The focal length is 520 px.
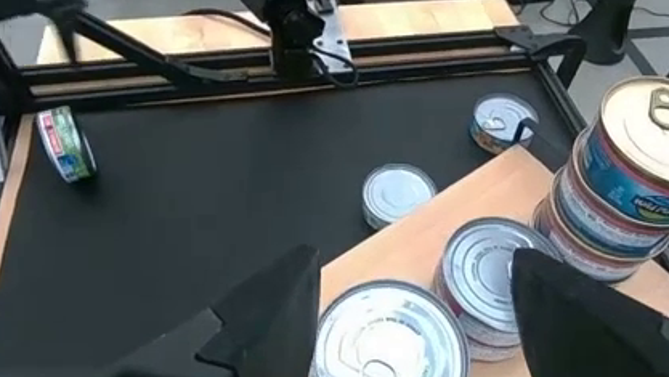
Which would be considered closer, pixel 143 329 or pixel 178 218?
pixel 143 329

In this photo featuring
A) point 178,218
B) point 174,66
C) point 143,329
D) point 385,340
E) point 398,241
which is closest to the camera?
point 385,340

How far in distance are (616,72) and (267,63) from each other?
181.7 centimetres

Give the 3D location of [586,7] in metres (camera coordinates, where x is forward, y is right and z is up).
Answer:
(2.303, 1.176, 0.846)

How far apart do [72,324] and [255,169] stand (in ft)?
0.846

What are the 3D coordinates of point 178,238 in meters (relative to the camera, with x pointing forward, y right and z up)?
(0.596, -0.173, -0.055)

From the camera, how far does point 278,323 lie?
73 millimetres

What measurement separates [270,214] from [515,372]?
342mm

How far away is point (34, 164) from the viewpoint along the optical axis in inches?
25.83

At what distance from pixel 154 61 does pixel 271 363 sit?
670 millimetres

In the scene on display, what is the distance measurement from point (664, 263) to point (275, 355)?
1.519 ft

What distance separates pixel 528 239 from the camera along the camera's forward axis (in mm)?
356

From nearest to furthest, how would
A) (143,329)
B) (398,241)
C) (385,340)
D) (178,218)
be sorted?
(385,340) → (398,241) → (143,329) → (178,218)

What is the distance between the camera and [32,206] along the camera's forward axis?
620 millimetres

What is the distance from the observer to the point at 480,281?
339mm

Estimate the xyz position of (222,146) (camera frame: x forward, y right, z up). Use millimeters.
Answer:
(678, -143, 54)

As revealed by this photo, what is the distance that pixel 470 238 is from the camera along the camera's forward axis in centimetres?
35.7

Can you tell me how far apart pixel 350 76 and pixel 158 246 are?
345 millimetres

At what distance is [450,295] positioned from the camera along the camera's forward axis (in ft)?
1.115

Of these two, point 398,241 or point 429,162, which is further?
point 429,162

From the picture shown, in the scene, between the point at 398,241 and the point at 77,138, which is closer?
the point at 398,241

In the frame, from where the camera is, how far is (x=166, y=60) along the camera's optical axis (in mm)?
685

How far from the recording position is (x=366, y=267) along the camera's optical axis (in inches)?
16.25
